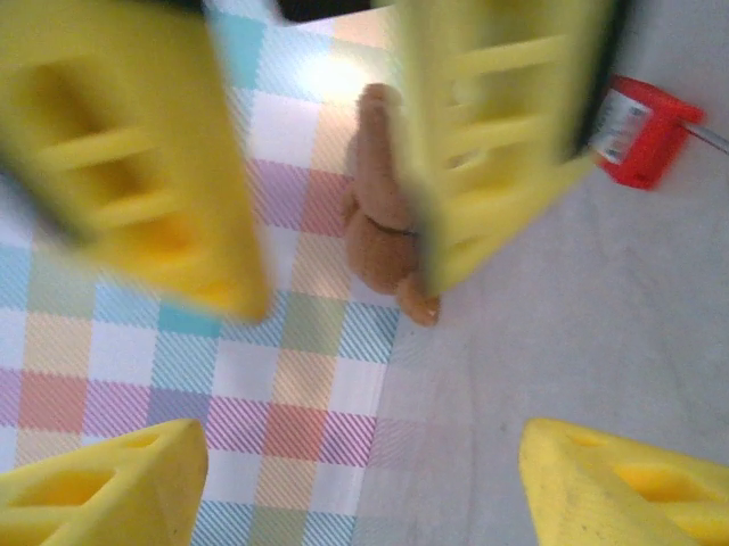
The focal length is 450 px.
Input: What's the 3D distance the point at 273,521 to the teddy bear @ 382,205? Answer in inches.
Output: 21.7 inches
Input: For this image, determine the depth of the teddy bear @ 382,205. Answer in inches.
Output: 17.9 inches
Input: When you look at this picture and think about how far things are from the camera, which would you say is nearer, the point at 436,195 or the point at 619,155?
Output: the point at 436,195
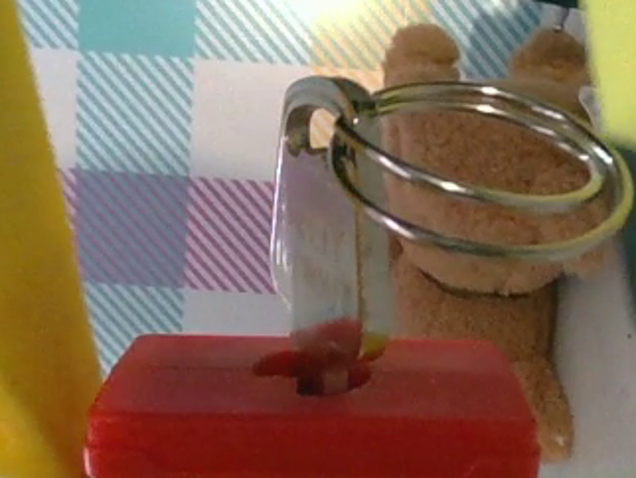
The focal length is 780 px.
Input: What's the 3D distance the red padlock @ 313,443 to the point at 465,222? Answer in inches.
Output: 13.5 inches
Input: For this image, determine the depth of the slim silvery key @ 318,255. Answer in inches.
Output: 2.9 inches
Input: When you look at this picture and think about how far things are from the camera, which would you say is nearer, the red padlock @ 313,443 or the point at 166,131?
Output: the red padlock @ 313,443
